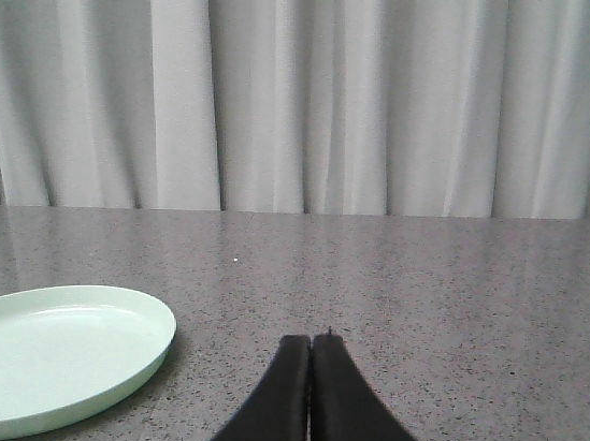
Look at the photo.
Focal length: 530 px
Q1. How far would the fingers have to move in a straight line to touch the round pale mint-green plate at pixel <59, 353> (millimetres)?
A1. About 320 mm.

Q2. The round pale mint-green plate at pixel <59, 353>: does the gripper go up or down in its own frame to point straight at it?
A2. Down.

